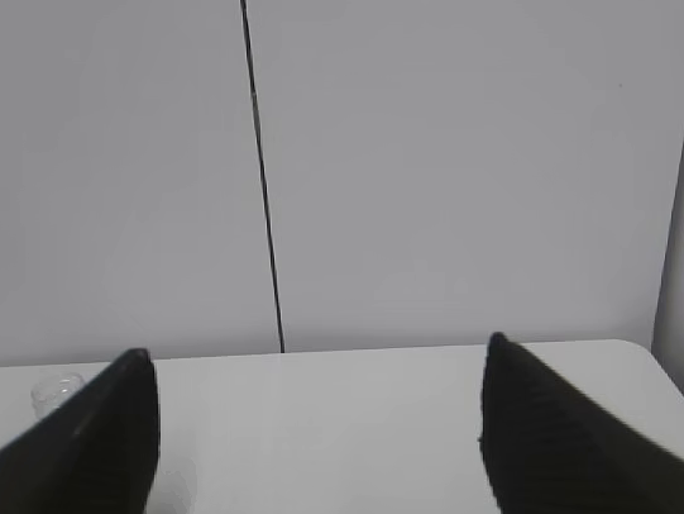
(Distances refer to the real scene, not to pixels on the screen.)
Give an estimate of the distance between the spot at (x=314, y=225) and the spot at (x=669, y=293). Roughly 376 mm
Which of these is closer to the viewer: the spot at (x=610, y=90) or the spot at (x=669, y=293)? The spot at (x=610, y=90)
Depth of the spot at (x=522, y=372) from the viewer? Roughly 103 mm
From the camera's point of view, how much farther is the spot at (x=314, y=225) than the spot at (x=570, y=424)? Roughly 544 mm
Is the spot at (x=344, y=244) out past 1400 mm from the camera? No
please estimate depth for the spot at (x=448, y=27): Roughly 544 mm
